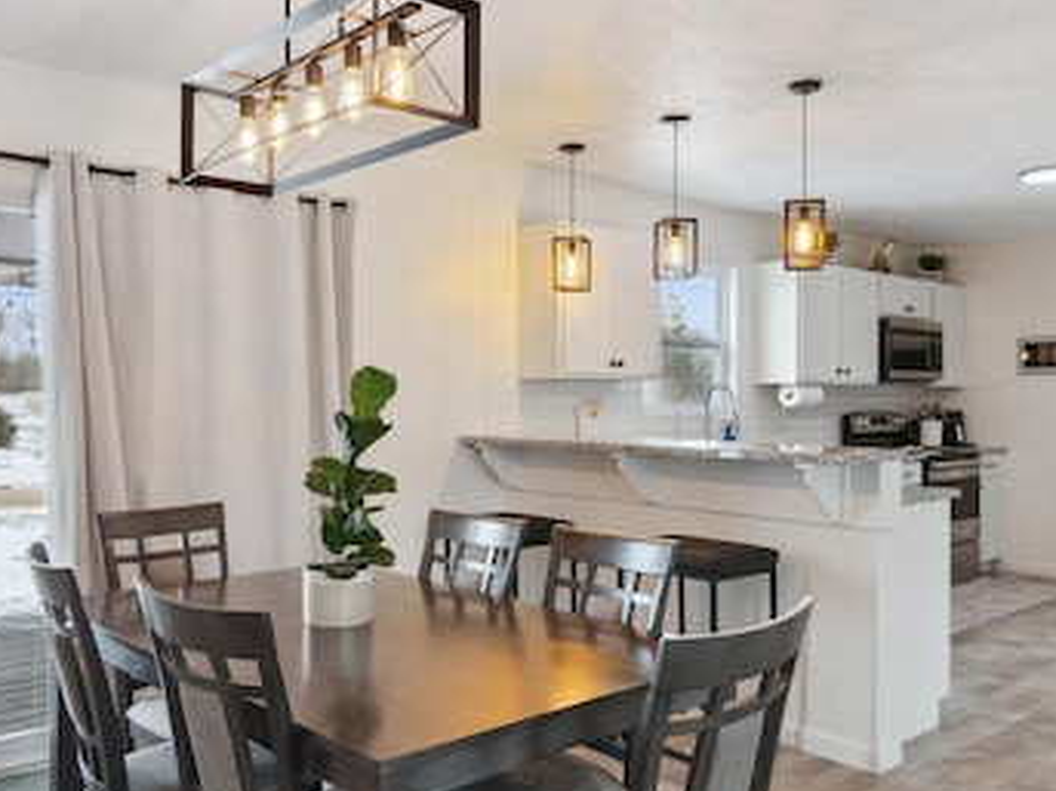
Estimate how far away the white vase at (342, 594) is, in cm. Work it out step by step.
Edge pixels: (302, 598), (374, 598)
Real size ≈ 17.1 cm
Size in the image = 374 − 302 = 72 px
Focal length ≈ 1010 px
Distance = focal length × real size ÷ size in the image = 1010 × 17.1 ÷ 72 = 239.9 cm
